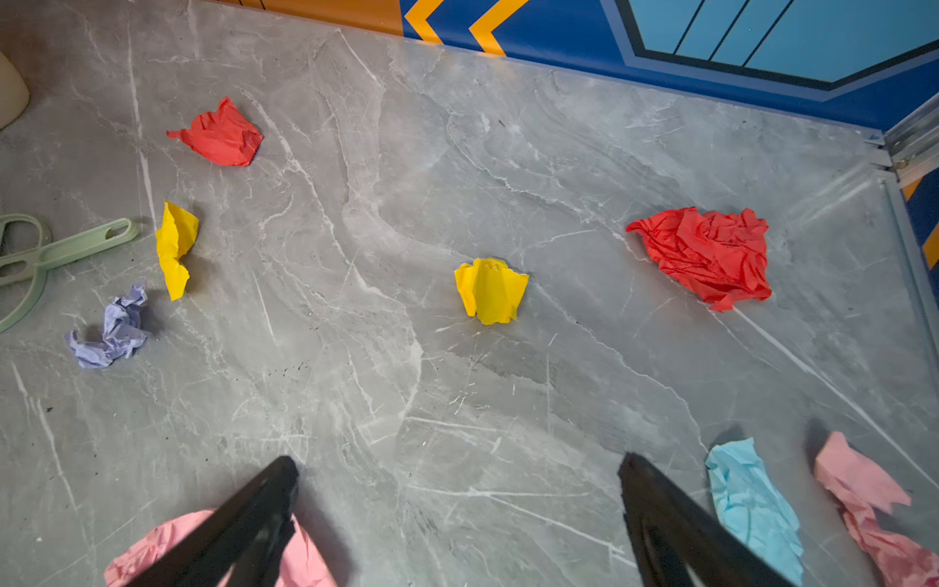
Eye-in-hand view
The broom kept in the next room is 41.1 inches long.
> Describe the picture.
Crumpled pieces of coloured paper and a pale green plastic tool lie on a grey marble-patterned surface, with dark gripper fingers at the bottom and a blue and orange panel at the top.
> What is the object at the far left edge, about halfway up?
Part of a pale green plastic tool
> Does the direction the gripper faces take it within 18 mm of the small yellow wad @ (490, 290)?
nope
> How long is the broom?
The broom is 41.1 inches long.
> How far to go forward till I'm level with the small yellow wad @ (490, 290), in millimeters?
about 163 mm
